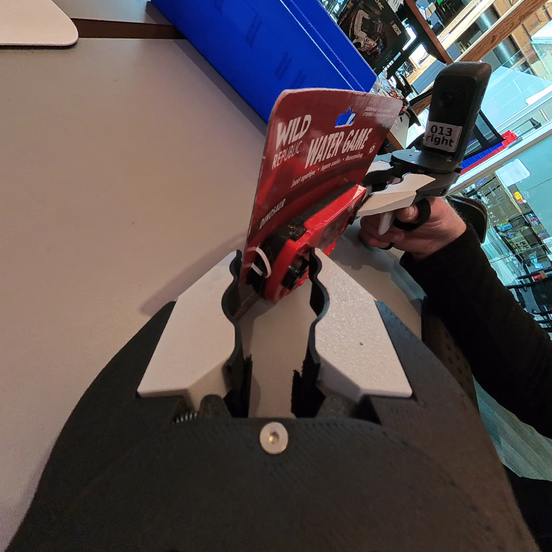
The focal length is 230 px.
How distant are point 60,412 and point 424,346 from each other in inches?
6.21

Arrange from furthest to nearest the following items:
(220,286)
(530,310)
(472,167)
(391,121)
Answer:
(472,167) > (530,310) > (391,121) > (220,286)

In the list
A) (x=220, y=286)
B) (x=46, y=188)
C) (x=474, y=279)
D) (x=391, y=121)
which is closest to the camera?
(x=220, y=286)

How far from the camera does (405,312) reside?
346mm

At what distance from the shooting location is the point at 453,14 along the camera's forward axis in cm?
440.3

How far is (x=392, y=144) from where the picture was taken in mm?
1339

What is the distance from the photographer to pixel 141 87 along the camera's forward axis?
0.221 m

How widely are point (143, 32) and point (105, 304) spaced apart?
311 mm

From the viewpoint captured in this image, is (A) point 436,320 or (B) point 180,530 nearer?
(B) point 180,530

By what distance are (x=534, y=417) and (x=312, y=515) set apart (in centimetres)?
49.9

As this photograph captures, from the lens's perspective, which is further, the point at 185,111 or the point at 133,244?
the point at 185,111

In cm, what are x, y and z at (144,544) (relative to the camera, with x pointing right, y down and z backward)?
(-2.1, 4.2, -3.7)

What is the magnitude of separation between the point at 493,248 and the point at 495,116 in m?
2.241

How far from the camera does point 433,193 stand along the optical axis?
0.237 meters

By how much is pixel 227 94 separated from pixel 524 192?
3.717 metres

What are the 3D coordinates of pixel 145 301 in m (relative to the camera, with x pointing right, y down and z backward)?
(-0.084, 0.017, -0.149)

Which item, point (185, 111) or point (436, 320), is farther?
point (436, 320)

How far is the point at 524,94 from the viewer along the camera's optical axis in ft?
12.289

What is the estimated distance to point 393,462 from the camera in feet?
0.150

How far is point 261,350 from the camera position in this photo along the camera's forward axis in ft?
0.600

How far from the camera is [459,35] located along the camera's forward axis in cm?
438.8

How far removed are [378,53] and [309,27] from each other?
1.207 m

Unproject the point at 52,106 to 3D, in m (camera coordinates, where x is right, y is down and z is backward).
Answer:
(-0.158, -0.119, -0.164)
